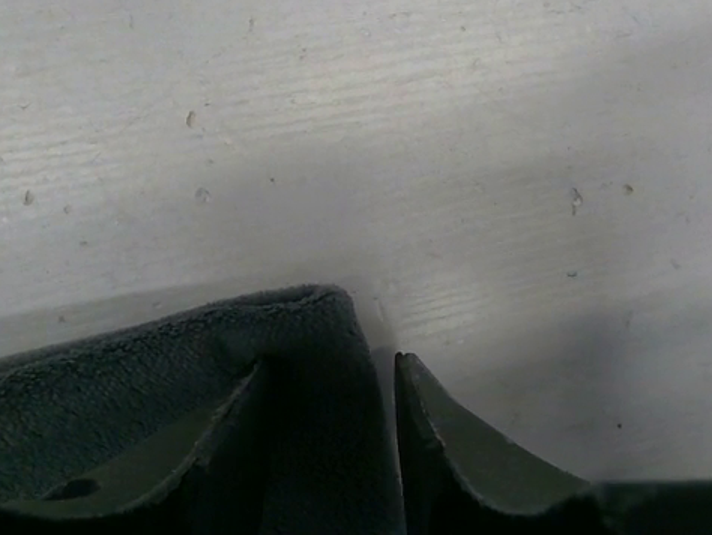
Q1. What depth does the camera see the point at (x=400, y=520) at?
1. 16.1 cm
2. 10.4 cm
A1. 1

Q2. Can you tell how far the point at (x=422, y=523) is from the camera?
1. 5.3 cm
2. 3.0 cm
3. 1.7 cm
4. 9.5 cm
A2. 4

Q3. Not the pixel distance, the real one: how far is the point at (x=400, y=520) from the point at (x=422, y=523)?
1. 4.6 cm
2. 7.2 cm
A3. 2

